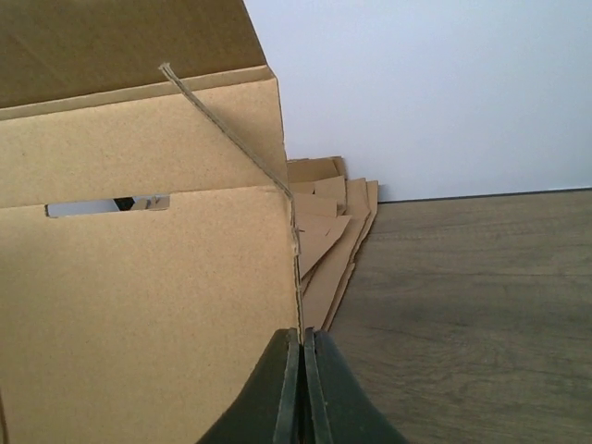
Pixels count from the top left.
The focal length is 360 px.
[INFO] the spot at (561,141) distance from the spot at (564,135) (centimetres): 0.9
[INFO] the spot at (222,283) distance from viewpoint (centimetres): 12.2
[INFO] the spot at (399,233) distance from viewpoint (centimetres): 50.9
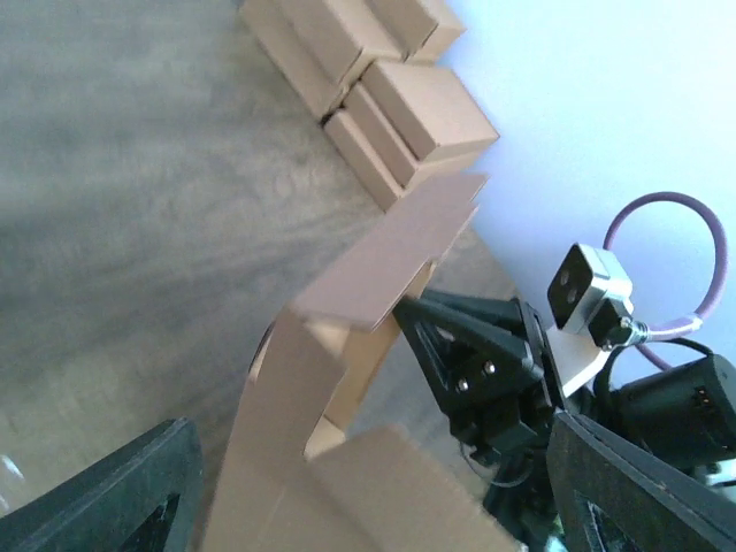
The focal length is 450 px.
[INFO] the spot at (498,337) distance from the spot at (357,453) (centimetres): 14.7
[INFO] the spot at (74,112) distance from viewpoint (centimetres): 36.6
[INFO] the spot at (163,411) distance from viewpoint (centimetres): 30.0
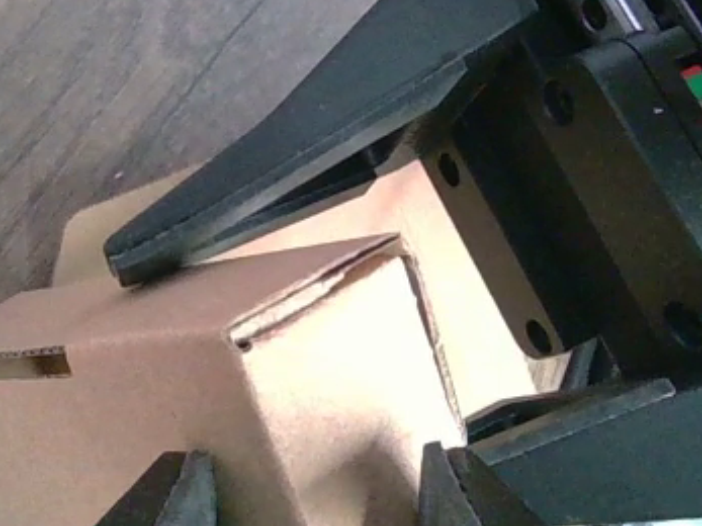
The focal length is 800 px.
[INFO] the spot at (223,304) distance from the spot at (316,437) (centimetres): 1.9
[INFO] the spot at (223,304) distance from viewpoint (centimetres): 9.4
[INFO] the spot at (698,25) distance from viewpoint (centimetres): 12.1
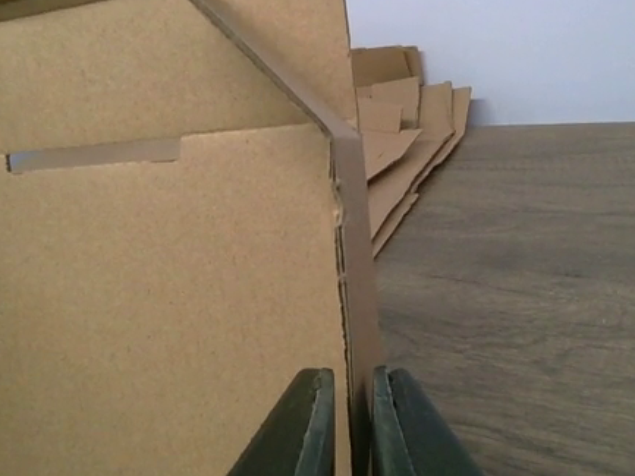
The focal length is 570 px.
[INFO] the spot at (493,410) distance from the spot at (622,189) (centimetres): 23.0
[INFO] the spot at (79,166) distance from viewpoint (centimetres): 13.3
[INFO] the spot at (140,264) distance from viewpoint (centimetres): 13.2
